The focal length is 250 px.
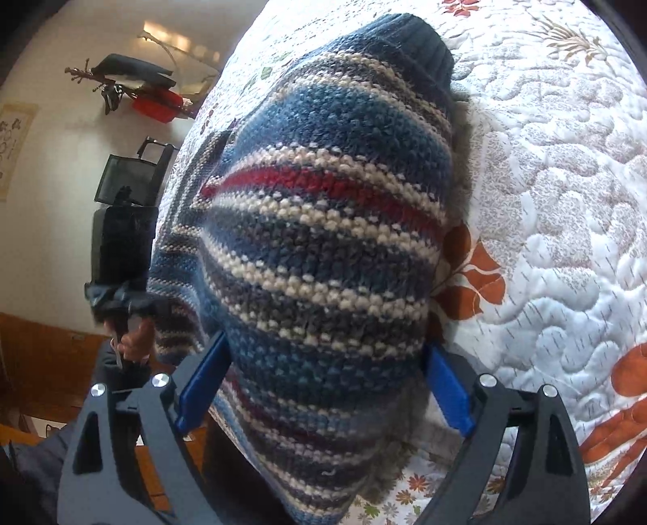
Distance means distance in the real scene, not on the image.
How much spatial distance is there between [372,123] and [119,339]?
12.71 inches

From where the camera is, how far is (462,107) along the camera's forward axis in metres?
0.12

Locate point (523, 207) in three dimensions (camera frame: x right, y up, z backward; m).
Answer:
(0.102, 0.030, -0.094)

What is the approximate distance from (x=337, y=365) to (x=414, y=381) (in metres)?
0.07

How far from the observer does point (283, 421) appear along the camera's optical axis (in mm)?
94

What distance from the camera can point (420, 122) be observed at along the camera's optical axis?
93mm

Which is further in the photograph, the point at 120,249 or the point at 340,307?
the point at 120,249

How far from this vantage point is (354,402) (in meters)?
0.09

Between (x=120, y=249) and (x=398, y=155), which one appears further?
(x=120, y=249)

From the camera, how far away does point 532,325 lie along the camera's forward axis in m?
0.09

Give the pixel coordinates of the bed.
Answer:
(566, 170)

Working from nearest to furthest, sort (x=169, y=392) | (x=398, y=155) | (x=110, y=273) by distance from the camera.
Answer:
(x=169, y=392) < (x=398, y=155) < (x=110, y=273)

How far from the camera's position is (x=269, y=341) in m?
0.09

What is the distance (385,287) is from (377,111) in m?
0.07

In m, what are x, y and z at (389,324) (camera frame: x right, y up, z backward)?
(0.024, -0.022, -0.089)

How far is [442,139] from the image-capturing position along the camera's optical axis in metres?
0.10

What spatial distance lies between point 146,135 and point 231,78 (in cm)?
165.8

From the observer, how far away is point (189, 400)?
0.07 m

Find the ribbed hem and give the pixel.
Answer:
(420,44)
